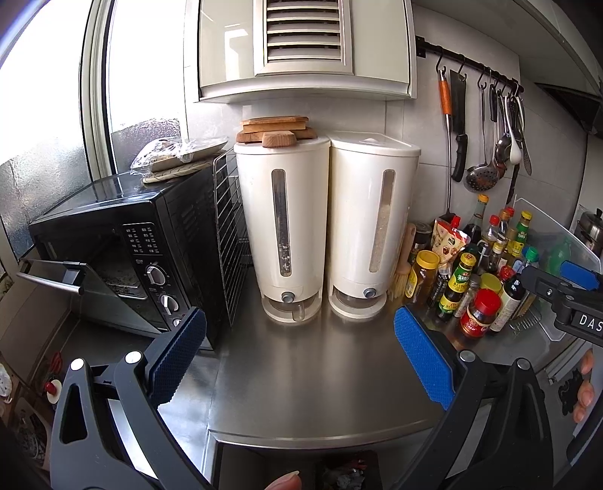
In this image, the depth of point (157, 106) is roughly 533 mm.
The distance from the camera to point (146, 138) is 588 mm.
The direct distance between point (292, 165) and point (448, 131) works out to 405 mm.
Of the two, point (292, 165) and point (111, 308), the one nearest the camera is point (292, 165).
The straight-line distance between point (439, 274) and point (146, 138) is 965 mm.
